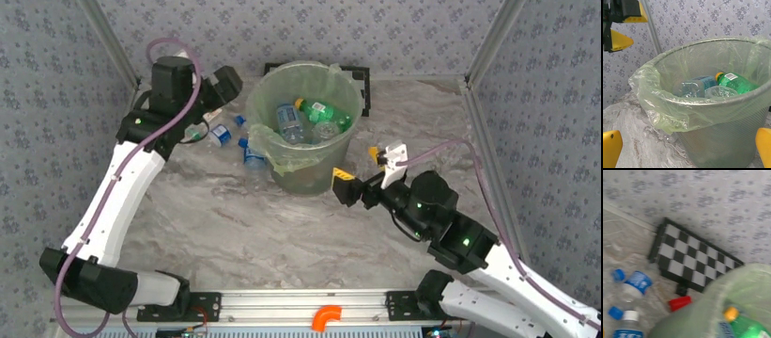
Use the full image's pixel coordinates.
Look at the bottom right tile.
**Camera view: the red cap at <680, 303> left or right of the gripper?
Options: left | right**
left

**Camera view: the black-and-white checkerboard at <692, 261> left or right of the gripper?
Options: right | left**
right

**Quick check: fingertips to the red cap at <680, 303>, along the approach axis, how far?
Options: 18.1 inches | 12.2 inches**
12.2 inches

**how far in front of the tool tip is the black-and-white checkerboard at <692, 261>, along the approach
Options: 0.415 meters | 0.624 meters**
0.415 meters

